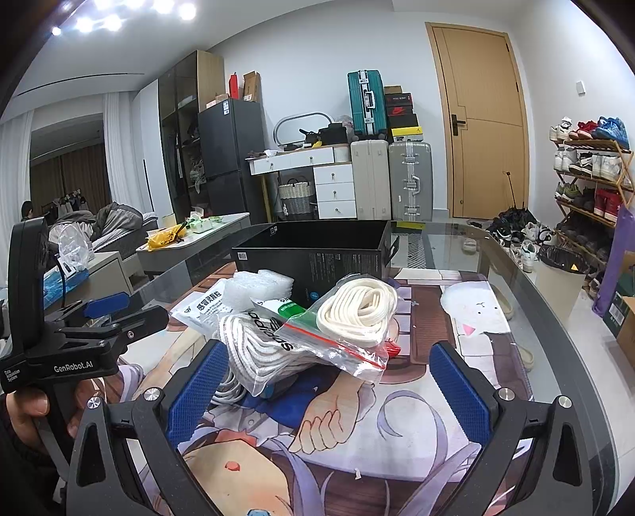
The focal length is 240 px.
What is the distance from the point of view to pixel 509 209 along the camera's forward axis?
178.7 cm

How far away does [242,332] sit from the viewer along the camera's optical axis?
14.0 cm

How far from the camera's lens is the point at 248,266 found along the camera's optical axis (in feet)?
0.92

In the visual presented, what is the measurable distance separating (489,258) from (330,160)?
178.8cm

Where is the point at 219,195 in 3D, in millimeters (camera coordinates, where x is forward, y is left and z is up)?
(2326, 1181, 855)

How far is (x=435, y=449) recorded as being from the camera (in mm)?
115

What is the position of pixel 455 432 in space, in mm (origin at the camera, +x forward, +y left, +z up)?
(122, -84, -106)

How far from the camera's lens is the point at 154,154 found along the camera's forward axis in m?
2.33

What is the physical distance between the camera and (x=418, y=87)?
1699 millimetres

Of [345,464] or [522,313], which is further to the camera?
[522,313]

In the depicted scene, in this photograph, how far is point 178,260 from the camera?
1040 mm

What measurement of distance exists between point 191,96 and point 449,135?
285.4 cm

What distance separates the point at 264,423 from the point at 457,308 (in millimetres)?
227

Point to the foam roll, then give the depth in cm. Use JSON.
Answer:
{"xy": [258, 286], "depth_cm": 20.2}

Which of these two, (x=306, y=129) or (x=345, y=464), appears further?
(x=306, y=129)

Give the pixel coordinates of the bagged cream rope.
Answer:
[357, 310]

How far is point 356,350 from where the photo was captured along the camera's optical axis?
0.16 m

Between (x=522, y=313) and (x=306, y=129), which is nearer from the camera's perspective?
(x=522, y=313)

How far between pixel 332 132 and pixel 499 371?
2.12m

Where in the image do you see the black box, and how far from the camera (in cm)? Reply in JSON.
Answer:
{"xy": [317, 254], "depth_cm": 24.4}
